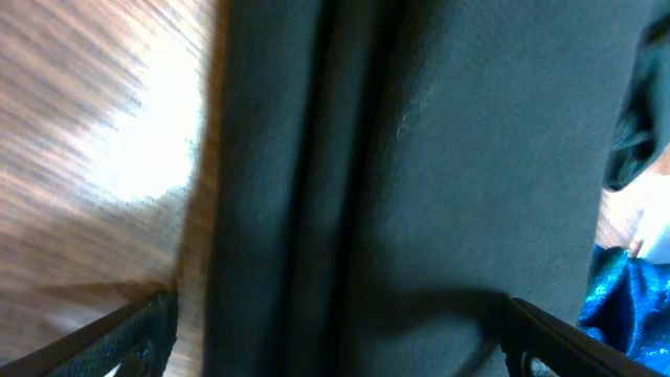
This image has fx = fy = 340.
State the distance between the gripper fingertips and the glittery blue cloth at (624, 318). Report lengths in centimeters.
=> 17
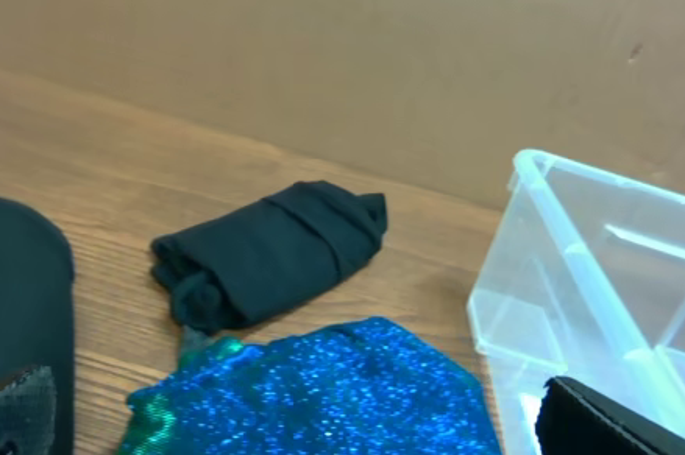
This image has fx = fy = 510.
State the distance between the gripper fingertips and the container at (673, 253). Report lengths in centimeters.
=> 42
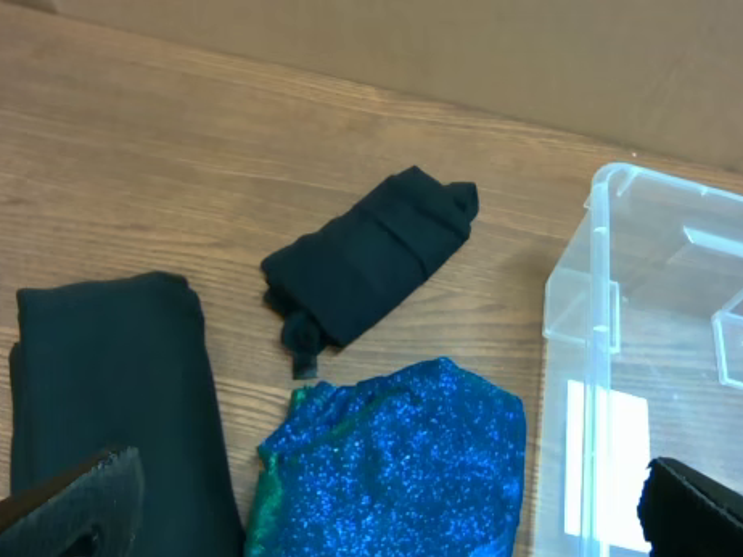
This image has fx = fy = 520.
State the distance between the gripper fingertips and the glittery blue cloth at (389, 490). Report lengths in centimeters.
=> 24
